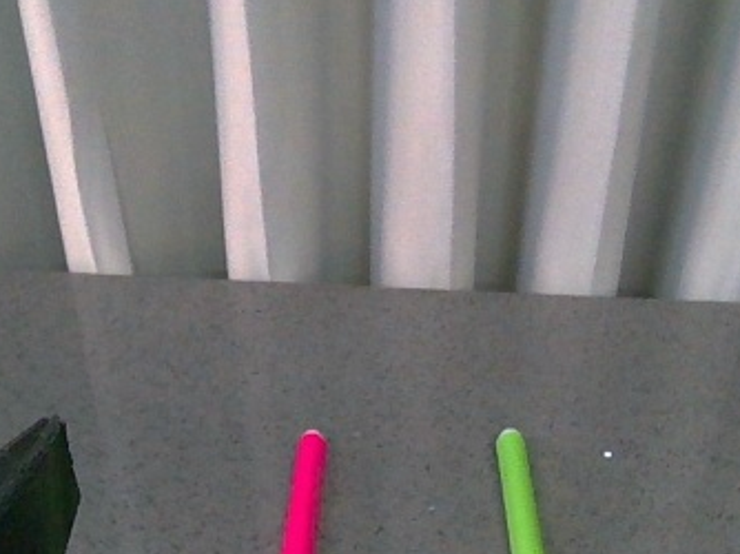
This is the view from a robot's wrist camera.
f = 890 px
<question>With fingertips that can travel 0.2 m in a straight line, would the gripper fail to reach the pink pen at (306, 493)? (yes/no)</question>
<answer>yes</answer>
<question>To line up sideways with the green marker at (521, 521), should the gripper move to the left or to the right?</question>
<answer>right</answer>
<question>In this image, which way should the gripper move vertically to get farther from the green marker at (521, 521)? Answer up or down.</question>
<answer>up</answer>
